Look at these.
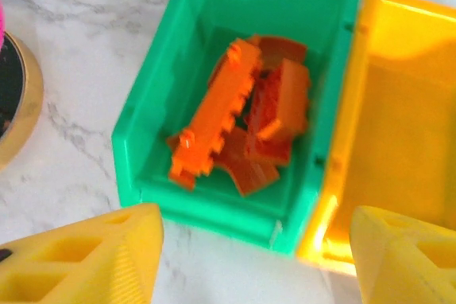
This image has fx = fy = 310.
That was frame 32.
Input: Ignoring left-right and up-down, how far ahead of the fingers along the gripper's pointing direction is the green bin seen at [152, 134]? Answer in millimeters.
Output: 107 mm
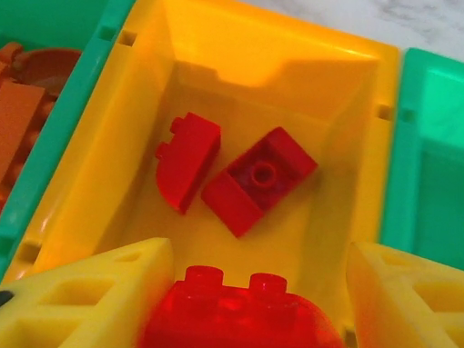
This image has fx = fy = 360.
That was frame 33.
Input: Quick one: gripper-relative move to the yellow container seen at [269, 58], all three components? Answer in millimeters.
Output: Right by 2 mm; up by 24 mm; forward by 108 mm
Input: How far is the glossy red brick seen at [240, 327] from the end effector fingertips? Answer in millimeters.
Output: 30 mm
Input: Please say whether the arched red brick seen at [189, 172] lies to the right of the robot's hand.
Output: No
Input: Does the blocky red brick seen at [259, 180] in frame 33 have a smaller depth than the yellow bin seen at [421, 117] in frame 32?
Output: Yes
